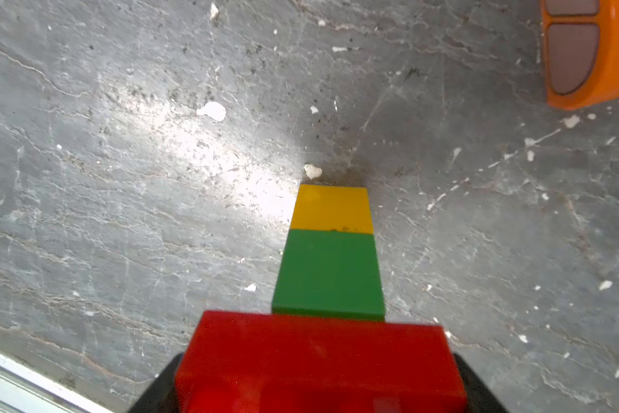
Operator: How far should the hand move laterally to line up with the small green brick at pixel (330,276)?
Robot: Right by 0.002m
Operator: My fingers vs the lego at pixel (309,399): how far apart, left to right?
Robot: Left by 0.003m
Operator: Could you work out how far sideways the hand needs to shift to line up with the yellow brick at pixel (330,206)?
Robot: Right by 0.003m
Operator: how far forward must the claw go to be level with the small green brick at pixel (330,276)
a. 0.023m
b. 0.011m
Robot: a.
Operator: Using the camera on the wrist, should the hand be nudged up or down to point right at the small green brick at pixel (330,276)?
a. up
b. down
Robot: a.
